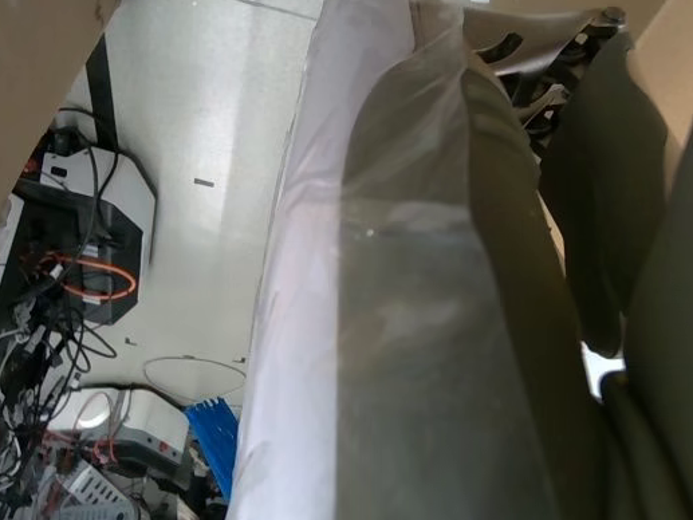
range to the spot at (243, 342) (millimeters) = 1707
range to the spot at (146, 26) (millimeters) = 755
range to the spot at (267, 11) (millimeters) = 716
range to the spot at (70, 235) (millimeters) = 892
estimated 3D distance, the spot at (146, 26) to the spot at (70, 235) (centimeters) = 37.8
